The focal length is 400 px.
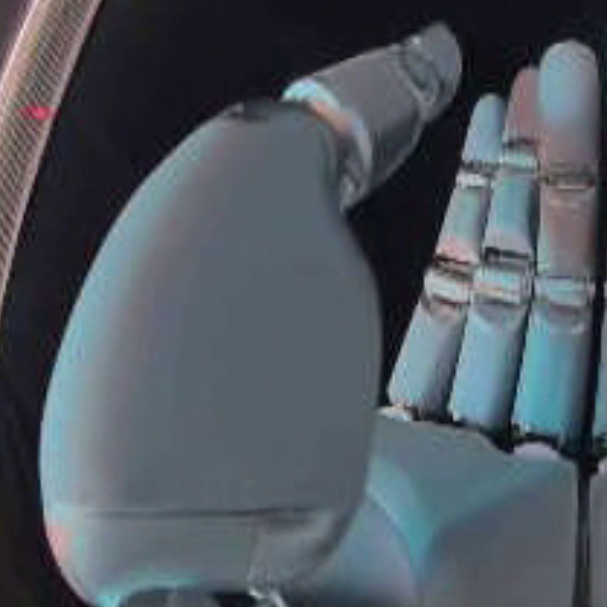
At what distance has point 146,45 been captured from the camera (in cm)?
95.9

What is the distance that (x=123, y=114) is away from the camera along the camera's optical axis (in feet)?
3.133

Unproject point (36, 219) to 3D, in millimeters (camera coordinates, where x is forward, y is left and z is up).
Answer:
(1065, 818, 159)

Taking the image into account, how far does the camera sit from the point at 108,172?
0.946 meters

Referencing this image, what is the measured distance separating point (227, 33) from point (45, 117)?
68.5 centimetres

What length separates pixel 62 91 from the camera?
109.4cm

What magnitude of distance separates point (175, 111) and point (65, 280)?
46.9 centimetres

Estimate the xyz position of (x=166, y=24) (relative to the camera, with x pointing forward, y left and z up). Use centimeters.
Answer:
(93.8, 39.4, 58.0)

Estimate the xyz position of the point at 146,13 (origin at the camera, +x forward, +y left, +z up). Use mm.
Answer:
(984, 485, 644)

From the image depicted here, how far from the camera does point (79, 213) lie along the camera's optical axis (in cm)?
97.8

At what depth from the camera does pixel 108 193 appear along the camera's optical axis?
93.2 centimetres

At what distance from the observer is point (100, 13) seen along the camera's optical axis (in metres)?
1.094

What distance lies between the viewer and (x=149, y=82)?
0.929 metres

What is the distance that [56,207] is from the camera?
3.368ft

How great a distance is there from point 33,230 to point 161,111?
1.790 ft
